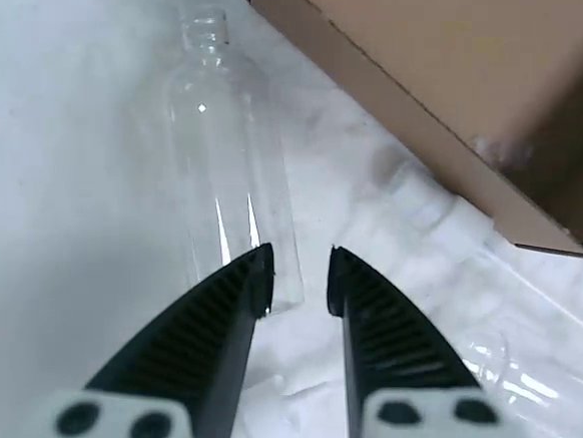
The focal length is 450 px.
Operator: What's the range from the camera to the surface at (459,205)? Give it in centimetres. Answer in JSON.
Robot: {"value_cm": 18.5}
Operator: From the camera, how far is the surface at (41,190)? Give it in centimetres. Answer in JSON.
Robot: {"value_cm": 18.8}
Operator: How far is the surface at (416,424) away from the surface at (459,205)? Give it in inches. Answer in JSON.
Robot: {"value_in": 5.0}
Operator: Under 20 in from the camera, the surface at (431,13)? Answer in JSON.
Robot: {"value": true}
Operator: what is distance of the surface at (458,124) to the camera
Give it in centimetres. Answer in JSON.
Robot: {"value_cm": 20.2}
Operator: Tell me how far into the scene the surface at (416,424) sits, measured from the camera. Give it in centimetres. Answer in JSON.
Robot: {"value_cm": 7.3}
